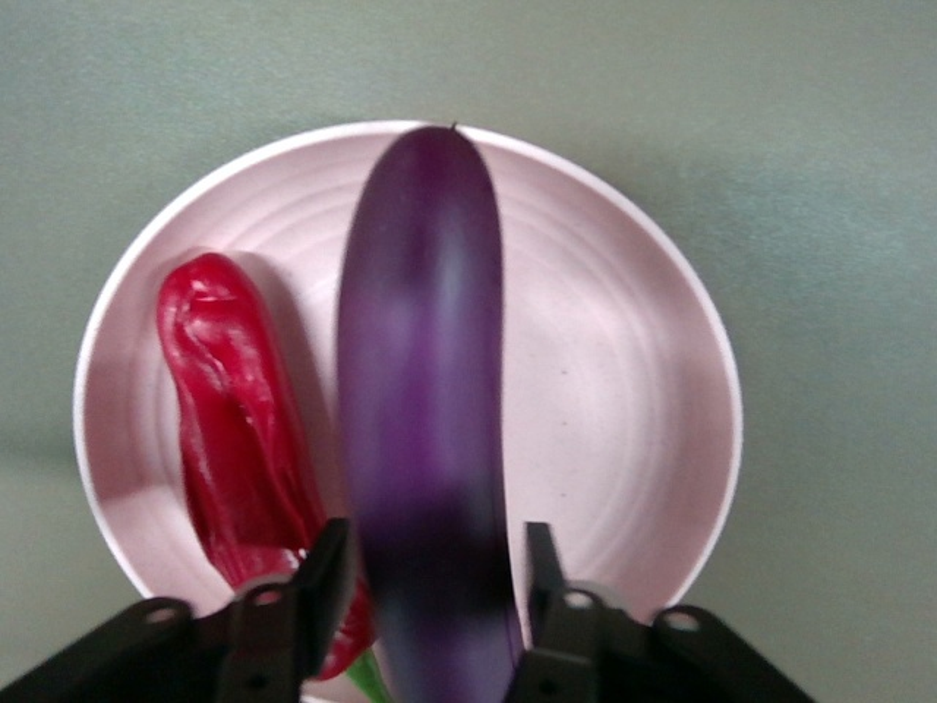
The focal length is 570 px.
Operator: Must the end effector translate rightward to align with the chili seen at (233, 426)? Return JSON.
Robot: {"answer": false}
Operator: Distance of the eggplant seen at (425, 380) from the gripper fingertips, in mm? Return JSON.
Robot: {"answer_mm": 71}
